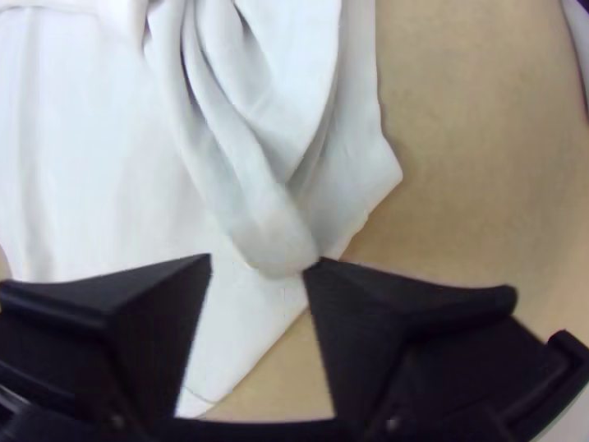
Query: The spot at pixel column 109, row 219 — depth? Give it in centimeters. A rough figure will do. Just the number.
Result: 15
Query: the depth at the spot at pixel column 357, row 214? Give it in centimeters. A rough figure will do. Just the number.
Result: 13
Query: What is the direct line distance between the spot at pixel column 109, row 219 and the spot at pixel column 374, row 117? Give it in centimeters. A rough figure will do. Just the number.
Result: 17
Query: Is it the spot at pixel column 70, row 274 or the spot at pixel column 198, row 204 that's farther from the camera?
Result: spot at pixel column 70, row 274
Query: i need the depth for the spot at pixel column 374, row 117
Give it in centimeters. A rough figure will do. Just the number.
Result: 12
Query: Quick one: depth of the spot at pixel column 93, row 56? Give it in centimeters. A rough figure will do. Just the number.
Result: 13
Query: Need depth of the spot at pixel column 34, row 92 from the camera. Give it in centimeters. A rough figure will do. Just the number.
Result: 13
